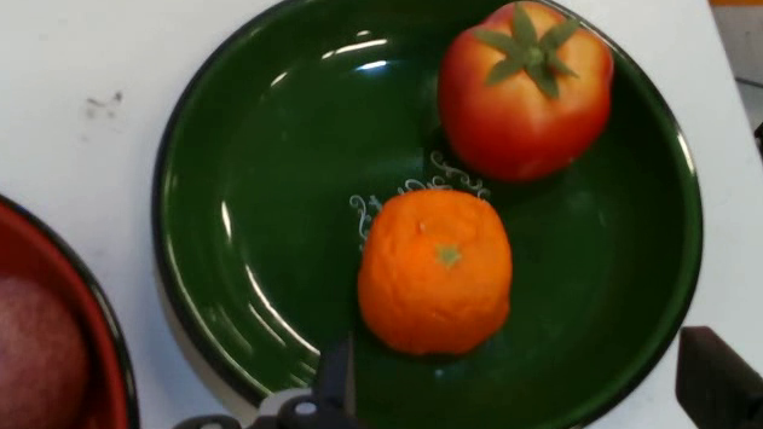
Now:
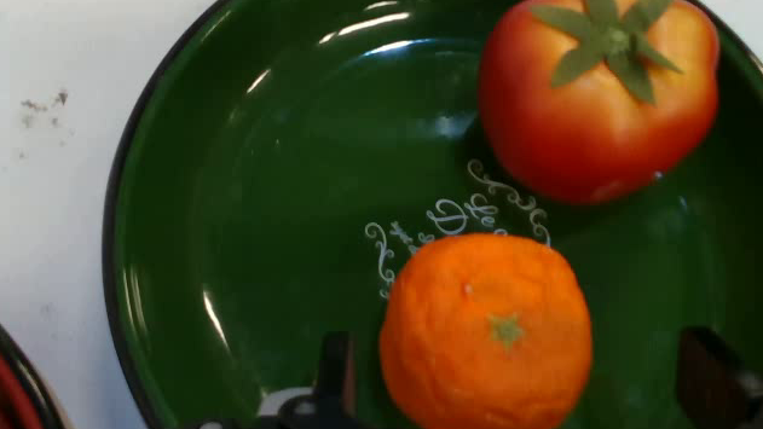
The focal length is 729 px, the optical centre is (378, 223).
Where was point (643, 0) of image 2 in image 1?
[555, 28]
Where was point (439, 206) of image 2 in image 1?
[407, 184]
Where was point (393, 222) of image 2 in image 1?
[371, 195]
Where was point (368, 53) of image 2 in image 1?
[358, 68]
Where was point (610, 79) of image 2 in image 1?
[528, 81]
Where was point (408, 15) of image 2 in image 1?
[388, 40]
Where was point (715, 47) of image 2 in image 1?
[609, 63]
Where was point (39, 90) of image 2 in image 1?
[101, 89]
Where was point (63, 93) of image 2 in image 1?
[119, 93]
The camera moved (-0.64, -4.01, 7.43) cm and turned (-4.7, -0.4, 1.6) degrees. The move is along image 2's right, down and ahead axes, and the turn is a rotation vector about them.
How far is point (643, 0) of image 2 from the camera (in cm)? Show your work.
Match in image 1: (555, 28)
Lens distortion: small
Without the rotation = (555, 28) rotated by (4.7, 0.4, -1.6) degrees = (559, -43)
Disparity in x = 559 - 643 = -84 px
Pixels from centre = 559 - 378 = 181 px
Depth = (focal length × move right - pixels from centre × move ahead) / disparity = (729 × (-0.64) - 181 × 7.43) / (-84) = (-466.56 - 1344.83) / (-84) = -1811.39 / (-84) = 21.6 cm
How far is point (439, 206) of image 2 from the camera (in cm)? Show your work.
Match in image 1: (407, 184)
Lens distortion: small
Without the rotation = (407, 184) rotated by (4.7, 0.4, -1.6) degrees = (410, 123)
Disparity in y = 123 - 206 = -83 px
Pixels from centre = 123 - 223 = -100 px
Depth = (focal length × move down - pixels from centre × move ahead) / disparity = (729 × (-4.01) - (-100) × 7.43) / (-83) = (-2923.29 - (-743)) / (-83) = -2180.29 / (-83) = 26.3 cm
